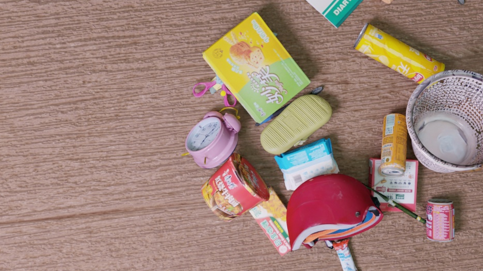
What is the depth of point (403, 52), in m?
1.10
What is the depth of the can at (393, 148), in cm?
112.0
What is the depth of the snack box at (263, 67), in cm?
109.7
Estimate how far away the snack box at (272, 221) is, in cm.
115.2
